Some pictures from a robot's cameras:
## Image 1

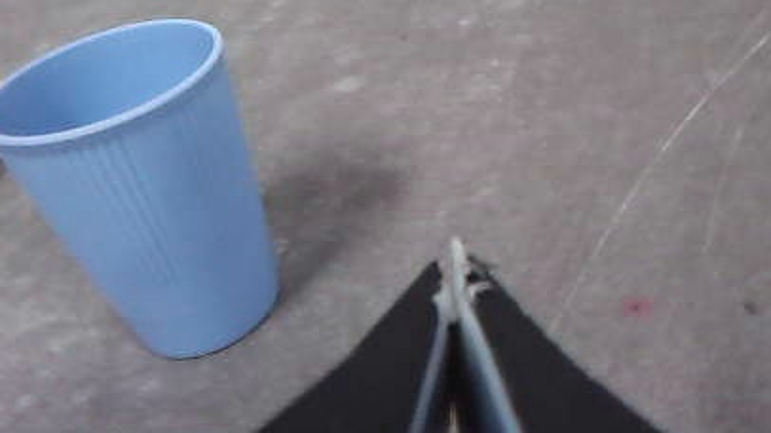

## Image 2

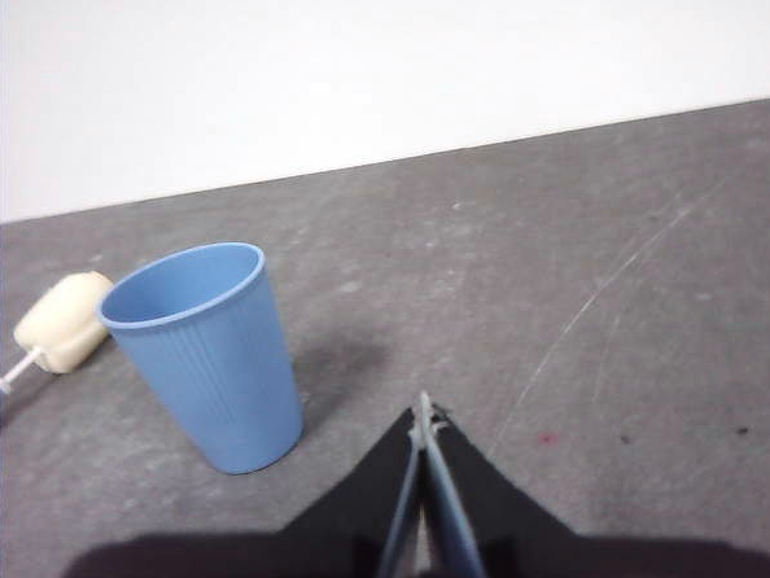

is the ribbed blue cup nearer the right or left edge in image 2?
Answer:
Left
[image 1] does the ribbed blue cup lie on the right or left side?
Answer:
Left
